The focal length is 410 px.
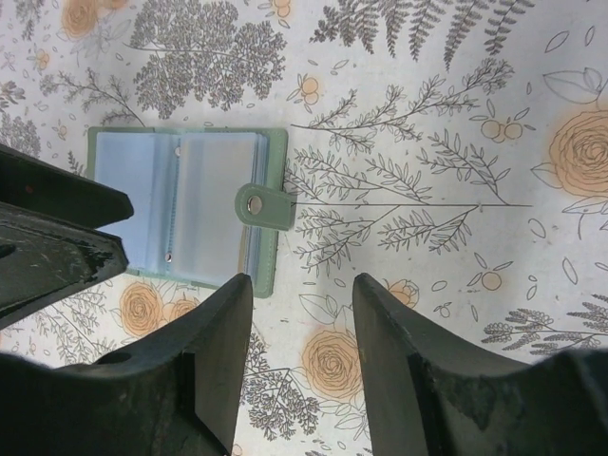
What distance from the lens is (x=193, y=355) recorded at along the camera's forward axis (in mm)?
76

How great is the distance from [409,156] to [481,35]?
7.0 cm

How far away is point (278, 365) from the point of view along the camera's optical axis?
250mm

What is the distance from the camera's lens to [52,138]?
1.083ft

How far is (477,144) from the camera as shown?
21.0cm

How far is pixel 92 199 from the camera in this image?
0.209 meters

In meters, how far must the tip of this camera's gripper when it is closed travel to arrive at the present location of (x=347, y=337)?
0.098

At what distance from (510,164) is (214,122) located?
0.590 ft

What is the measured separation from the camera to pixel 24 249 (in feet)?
0.452

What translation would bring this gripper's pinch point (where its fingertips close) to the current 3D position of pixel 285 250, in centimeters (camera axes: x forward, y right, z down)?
(10.1, -1.0, -0.6)

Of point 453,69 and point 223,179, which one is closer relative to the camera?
point 453,69

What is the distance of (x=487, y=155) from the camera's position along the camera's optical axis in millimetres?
208

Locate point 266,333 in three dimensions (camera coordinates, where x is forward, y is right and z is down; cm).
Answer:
(25.3, -2.3, 6.6)

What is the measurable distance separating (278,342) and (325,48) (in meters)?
0.178

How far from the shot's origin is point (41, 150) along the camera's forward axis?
335 millimetres

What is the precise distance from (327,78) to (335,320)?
142 mm

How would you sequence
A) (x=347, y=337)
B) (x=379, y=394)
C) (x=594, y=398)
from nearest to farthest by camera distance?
(x=594, y=398), (x=379, y=394), (x=347, y=337)

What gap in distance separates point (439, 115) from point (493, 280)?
0.090m

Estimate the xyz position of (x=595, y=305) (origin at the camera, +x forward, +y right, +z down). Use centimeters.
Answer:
(18.9, 13.6, 3.6)

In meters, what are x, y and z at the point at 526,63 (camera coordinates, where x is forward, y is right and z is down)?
(0.202, 0.110, -0.082)

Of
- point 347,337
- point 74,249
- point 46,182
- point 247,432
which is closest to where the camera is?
point 74,249

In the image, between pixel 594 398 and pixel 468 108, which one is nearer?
pixel 594 398

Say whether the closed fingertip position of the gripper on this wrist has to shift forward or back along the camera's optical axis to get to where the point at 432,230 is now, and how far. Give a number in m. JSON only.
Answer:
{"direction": "forward", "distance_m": 0.069}

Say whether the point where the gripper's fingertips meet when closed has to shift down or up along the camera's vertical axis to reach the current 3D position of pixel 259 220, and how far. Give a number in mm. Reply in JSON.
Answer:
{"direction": "up", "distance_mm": 24}

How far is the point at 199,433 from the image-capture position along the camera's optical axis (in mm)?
77

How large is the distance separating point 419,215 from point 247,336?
0.409 feet
